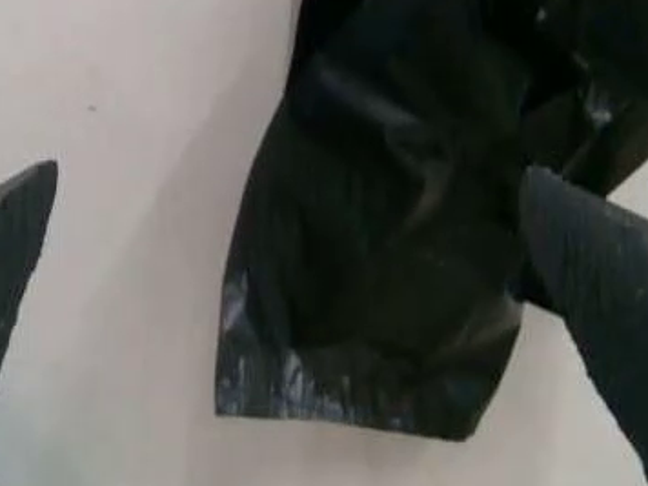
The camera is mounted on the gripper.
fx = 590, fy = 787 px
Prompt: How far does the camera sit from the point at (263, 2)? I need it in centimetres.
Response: It's roughly 46.1 centimetres from the lens.

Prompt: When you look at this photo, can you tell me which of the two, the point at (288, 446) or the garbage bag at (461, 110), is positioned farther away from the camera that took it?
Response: The point at (288, 446) is further away.

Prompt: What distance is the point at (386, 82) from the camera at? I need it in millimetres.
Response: The camera is 388 millimetres from the point at (386, 82).

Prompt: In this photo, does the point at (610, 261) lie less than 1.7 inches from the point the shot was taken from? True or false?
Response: false

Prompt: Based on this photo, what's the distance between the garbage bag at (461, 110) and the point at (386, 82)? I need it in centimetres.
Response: About 4.9 centimetres.

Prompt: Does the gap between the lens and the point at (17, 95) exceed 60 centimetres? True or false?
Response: false

